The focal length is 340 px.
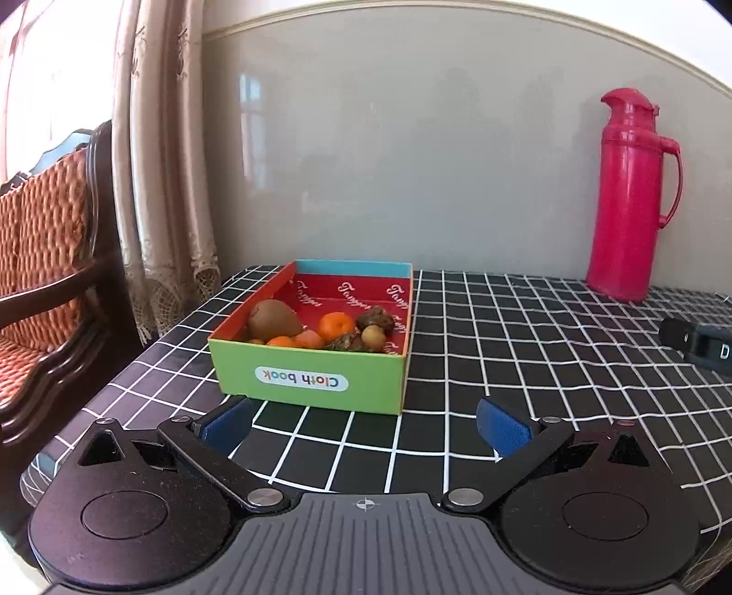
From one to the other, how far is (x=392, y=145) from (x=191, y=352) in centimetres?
47.8

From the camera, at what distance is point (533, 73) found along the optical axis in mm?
454

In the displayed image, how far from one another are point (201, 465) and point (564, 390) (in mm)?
319

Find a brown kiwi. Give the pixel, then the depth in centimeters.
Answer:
(273,321), 32.6 centimeters

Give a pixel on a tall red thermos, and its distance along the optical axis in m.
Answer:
(632, 202), 0.422 m

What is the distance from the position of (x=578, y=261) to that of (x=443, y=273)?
28.8cm

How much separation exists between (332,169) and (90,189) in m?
0.556

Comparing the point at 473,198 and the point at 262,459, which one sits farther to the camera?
the point at 473,198

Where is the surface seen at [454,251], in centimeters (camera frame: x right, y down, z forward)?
(16.6, -12.4, 62.3)

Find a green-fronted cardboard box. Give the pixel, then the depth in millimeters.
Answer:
(311, 375), 261 millimeters

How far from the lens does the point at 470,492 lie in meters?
0.062

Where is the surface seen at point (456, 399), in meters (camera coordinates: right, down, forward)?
(0.079, 0.072, 0.287)

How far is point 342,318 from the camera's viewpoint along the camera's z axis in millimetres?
352

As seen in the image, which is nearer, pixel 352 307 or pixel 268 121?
pixel 352 307

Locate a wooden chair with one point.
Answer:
(51, 256)

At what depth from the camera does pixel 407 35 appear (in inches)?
18.39

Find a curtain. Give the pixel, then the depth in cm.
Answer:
[169,174], 54.7 cm

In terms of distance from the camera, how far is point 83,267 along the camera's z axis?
508 mm

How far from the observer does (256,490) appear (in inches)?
2.44

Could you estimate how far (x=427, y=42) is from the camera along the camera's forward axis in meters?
0.468

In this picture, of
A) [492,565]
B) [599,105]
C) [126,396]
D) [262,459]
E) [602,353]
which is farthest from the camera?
[599,105]

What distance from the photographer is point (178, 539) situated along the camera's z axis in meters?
0.043
